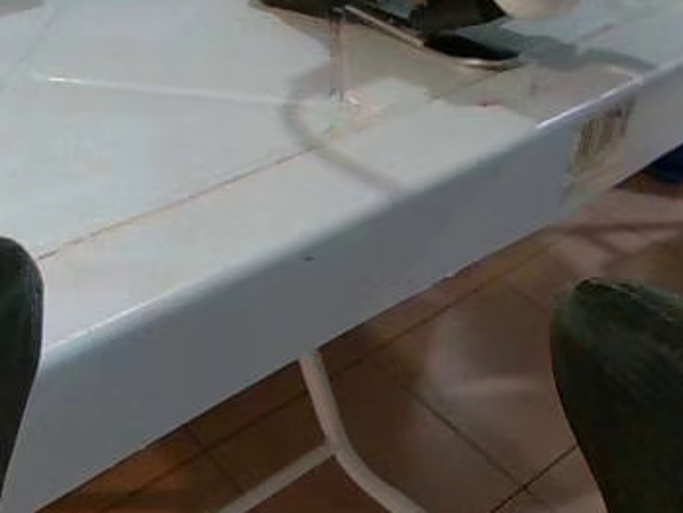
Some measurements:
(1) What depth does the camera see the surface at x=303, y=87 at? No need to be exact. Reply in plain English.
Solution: Measured from the camera, the surface at x=303, y=87 is 10in away.
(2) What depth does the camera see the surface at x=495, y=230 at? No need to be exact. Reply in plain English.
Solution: Measured from the camera, the surface at x=495, y=230 is 10in away.
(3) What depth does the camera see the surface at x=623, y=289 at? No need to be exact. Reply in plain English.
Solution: Measured from the camera, the surface at x=623, y=289 is 4in away.
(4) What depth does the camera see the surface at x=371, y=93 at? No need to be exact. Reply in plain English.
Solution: Measured from the camera, the surface at x=371, y=93 is 10in away.
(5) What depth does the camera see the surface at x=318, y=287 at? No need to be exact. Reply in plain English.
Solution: Measured from the camera, the surface at x=318, y=287 is 8in away.
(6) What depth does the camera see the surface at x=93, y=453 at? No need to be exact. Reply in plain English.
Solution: Measured from the camera, the surface at x=93, y=453 is 7in away.
